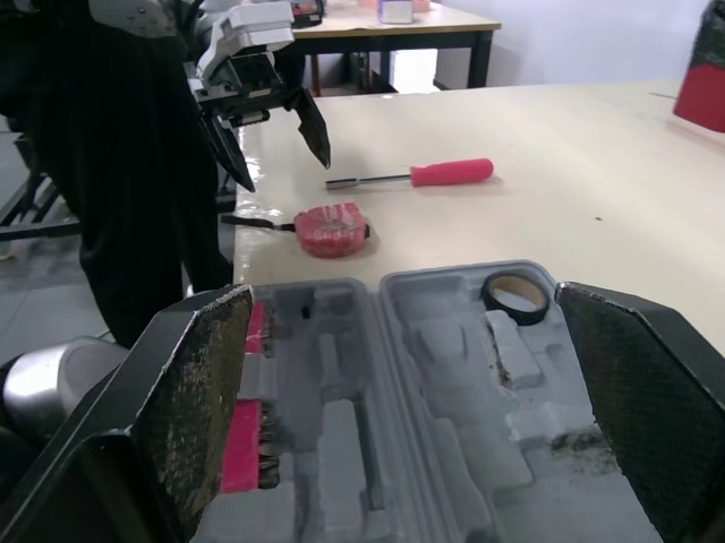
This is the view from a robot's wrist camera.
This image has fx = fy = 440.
**Let me know whether the spot at x=491, y=379 is farther from the camera than 20cm. Return a boolean.**
true

**quick q: the spot at x=463, y=354 under 40cm from the cam? Return a boolean.**
true

**Depth to the spot at x=569, y=272, please. In cm, please.**
35.1cm

**The spot at x=446, y=370 or the spot at x=15, y=372, which one's closer?**
the spot at x=446, y=370

**How far does the camera sit from the spot at x=374, y=434 (cm)?**
21.7cm

**I'd like the distance from the camera to the spot at x=284, y=380. In cm, please.**
25.1cm

